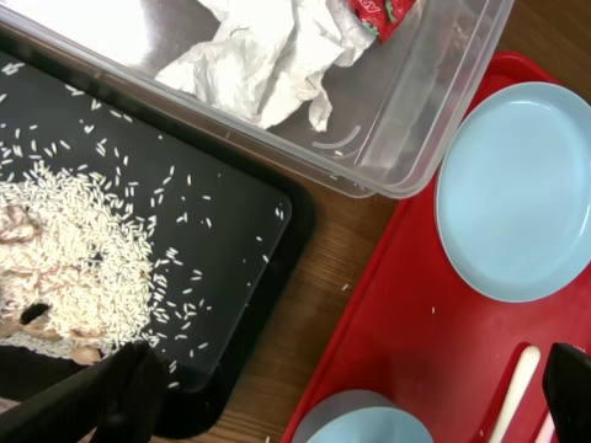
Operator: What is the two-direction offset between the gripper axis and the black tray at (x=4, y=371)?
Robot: 22.0 centimetres to the left, then 12.2 centimetres down
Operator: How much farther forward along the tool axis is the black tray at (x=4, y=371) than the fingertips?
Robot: 11.2 centimetres
